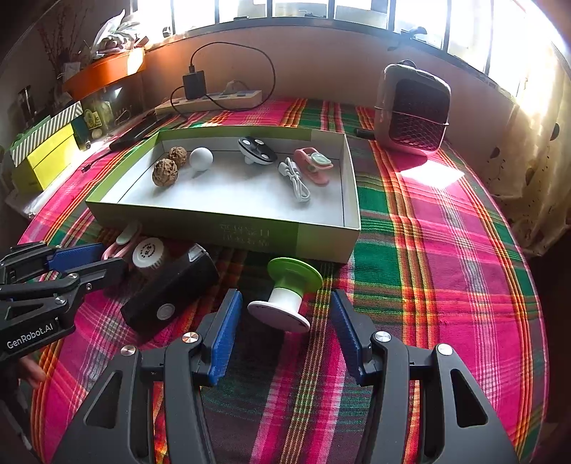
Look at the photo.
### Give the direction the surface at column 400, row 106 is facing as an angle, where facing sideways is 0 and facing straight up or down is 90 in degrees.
8°

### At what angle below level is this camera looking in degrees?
48°

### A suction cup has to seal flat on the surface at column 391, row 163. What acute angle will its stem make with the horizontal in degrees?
90°

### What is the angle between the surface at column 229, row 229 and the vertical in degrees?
1°

